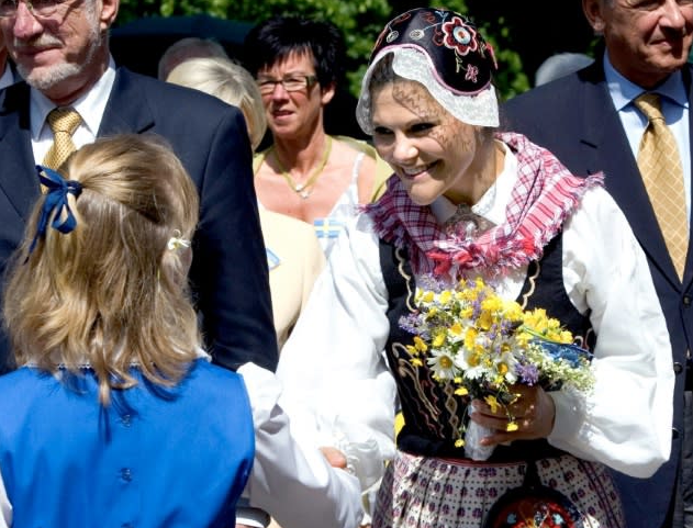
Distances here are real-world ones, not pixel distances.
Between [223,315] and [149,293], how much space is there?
34.0 inches

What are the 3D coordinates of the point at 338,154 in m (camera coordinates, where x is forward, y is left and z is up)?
(7.14, 0.03, 0.48)

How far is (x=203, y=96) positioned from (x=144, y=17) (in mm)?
8183

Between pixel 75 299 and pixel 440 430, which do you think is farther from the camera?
pixel 440 430

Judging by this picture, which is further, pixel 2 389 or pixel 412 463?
pixel 412 463

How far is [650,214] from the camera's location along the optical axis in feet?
16.7

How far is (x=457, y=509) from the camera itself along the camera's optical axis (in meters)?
3.96

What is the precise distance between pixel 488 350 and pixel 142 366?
823 millimetres

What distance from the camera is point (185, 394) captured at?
10.7 feet

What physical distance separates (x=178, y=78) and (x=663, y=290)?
2205mm

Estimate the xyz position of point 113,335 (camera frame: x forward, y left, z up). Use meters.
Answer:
(3.24, 0.47, -0.14)

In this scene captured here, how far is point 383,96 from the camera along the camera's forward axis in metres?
3.95

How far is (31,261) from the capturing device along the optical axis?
329 cm

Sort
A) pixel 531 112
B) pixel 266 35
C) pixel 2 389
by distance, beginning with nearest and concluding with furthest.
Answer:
pixel 2 389 < pixel 531 112 < pixel 266 35

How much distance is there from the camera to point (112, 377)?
3.23m

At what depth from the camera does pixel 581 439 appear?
3.88 metres

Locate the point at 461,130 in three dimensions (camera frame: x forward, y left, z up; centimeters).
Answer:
(395, -28, 33)

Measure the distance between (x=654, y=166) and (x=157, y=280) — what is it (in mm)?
2382

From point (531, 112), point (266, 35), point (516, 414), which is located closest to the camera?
point (516, 414)

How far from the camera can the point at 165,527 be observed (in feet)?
10.6

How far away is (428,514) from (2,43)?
9.03 ft

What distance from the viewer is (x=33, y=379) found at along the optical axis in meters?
3.21

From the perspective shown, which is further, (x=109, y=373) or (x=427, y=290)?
(x=427, y=290)
